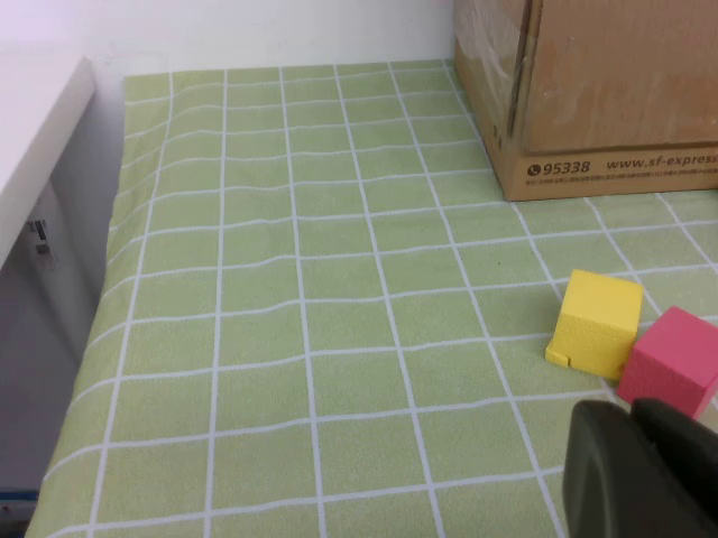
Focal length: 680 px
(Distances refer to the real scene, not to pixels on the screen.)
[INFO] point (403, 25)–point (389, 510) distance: 45 cm.
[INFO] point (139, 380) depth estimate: 35 cm.
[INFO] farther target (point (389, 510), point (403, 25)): Point (403, 25).
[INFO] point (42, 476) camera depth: 105 cm.
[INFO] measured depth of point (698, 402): 30 cm.
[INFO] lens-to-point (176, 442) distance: 32 cm.
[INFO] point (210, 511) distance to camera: 30 cm.
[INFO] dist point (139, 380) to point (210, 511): 9 cm.
